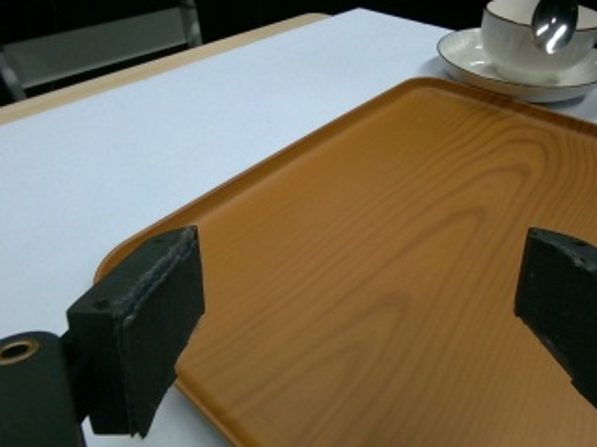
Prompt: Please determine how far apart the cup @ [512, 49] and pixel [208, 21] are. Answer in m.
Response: That's roughly 1.880 m.

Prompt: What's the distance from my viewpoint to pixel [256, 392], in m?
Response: That's 0.188 m.

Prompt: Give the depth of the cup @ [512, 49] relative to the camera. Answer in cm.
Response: The camera is 38.6 cm from the cup @ [512, 49].

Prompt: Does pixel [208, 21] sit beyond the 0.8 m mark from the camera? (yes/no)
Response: yes

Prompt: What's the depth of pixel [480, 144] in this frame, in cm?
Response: I'd estimate 33.9 cm.

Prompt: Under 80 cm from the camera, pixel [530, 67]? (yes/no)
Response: yes

